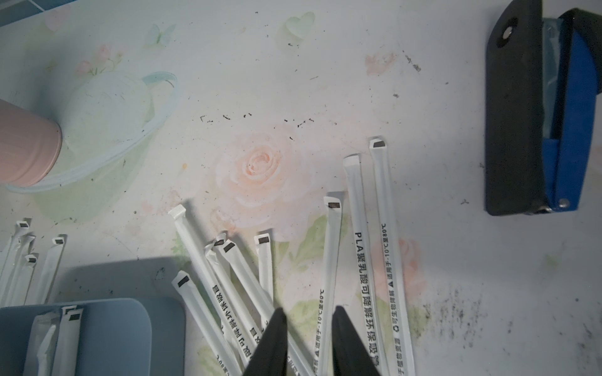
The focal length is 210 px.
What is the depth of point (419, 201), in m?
0.181
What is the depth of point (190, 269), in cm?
21.0
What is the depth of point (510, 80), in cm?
16.8
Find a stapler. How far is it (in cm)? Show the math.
Pixel: (544, 54)
Edges: (542, 213), (544, 18)
Span in the image = sqrt((544 - 542)^2 + (213 - 18)^2) = 195 px
Physical span ≈ 14.8 cm
Depth = focal length * physical span / span in the image = 210 * 14.8 / 195 = 15.9 cm
